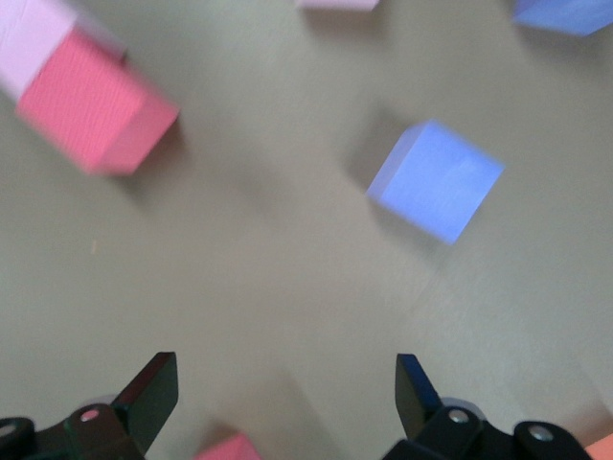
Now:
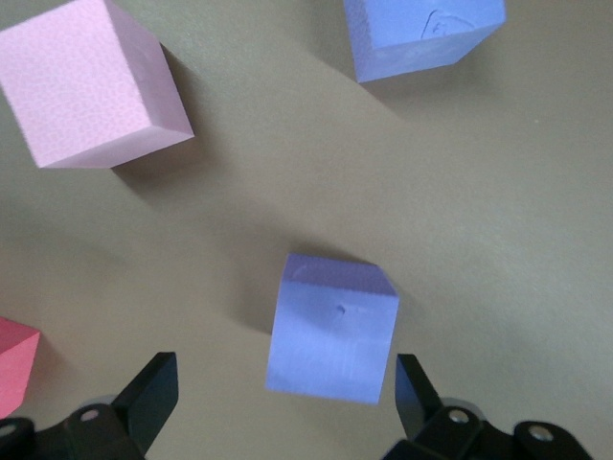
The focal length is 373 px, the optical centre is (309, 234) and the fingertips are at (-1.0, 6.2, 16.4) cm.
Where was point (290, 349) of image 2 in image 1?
[412, 174]
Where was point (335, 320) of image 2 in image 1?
[450, 170]
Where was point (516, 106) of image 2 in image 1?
out of view
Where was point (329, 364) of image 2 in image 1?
[432, 201]
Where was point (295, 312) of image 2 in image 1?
[426, 152]
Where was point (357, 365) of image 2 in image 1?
[450, 210]
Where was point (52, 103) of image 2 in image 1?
out of view
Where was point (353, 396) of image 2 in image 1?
[438, 232]
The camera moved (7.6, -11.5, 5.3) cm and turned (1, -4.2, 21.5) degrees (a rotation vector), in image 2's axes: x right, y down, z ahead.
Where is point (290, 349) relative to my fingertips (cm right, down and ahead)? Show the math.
Same point in image 1: (412, 174)
Lens distortion: small
Corrected for the turn = (412, 174) rotated by (-1, 4.2, -21.5) degrees = (412, 140)
Parallax in y = 140 - 349 = -209 px
Pixels from centre = 140 - 234 = -94 px
Depth = (focal length * move down - pixels from centre * move ahead) / parallax = (373 * (-11.5) - (-94) * 5.3) / (-209) = (-4289.5 - (-498.2)) / (-209) = -3791.3 / (-209) = 18.1 cm
Right of the camera = (x - centre x) * depth / focal length = (290 - 309) * 18.1 / 373 = -0.9 cm
Down from the camera = (y - centre y) * depth / focal length = (349 - 234) * 18.1 / 373 = 5.6 cm
From the fingertips = (right, down, depth) - fingertips = (-0.9, 5.6, 18.1) - (-1.0, 6.2, 16.4) = (0.1, -0.6, 1.7) cm
Would closing now pinch that exact spot? no
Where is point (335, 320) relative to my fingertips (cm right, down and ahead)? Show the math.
Same point in image 1: (450, 170)
Lens distortion: small
Corrected for the turn = (450, 170) rotated by (-1, 4.2, -21.5) degrees = (448, 121)
Parallax in y = 121 - 320 = -199 px
Pixels from centre = 121 - 234 = -113 px
Depth = (focal length * move down - pixels from centre * move ahead) / parallax = (373 * (-11.5) - (-113) * 5.3) / (-199) = (-4289.5 - (-598.9)) / (-199) = -3690.6 / (-199) = 18.5 cm
Right of the camera = (x - centre x) * depth / focal length = (335 - 309) * 18.5 / 373 = 1.3 cm
Down from the camera = (y - centre y) * depth / focal length = (320 - 234) * 18.5 / 373 = 4.3 cm
From the fingertips = (right, down, depth) - fingertips = (1.3, 4.3, 18.5) - (-1.0, 6.2, 16.4) = (2.3, -1.9, 2.1) cm
Would closing now pinch that exact spot? no
